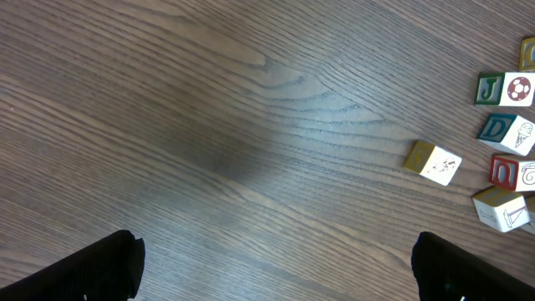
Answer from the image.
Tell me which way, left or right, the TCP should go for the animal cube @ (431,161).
Right

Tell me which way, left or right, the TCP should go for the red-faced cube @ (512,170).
Right

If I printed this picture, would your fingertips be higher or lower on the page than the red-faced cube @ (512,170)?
Lower

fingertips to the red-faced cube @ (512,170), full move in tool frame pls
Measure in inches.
9.5 inches to the right, 2.4 inches down, 6.3 inches forward

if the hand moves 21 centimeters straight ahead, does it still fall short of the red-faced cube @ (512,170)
Nope

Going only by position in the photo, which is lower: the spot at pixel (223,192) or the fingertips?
The fingertips

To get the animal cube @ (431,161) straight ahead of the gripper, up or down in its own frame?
Down

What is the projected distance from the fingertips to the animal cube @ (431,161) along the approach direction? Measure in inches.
Approx. 5.9 inches

